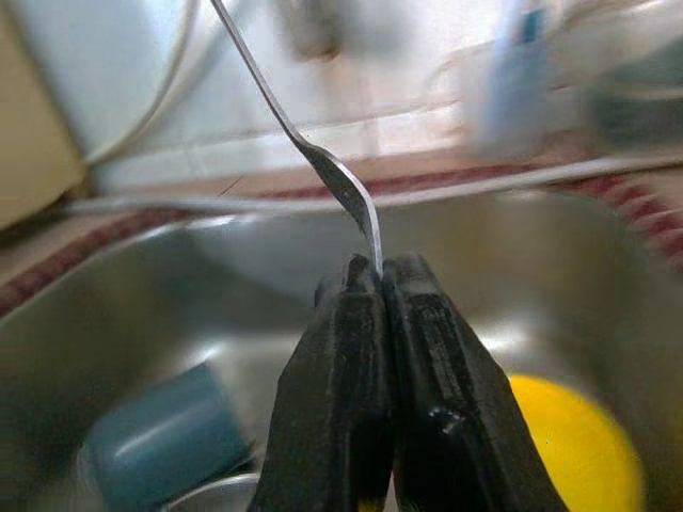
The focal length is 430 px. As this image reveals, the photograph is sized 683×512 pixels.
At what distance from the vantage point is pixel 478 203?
0.977 ft

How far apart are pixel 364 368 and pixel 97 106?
46.5 cm

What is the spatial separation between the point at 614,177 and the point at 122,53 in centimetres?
41.3

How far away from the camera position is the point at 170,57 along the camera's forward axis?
38.5cm

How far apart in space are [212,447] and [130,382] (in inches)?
5.24

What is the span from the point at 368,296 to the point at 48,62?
481 millimetres

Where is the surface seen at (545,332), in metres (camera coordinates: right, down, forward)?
(0.151, 0.061, 0.317)

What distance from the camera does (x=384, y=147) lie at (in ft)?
1.268

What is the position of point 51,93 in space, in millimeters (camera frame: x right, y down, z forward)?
(-284, -154, 421)

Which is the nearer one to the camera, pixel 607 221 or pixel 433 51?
pixel 607 221

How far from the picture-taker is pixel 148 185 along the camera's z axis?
1.484 ft

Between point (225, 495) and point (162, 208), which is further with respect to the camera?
point (162, 208)

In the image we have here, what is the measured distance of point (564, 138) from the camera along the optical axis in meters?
0.301

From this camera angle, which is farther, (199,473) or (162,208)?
(162,208)

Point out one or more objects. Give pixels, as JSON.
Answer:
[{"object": "thin metal utensil", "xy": [310, 149]}]

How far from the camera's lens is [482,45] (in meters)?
0.332

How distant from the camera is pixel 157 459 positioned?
10.38 inches

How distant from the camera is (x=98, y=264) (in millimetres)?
347
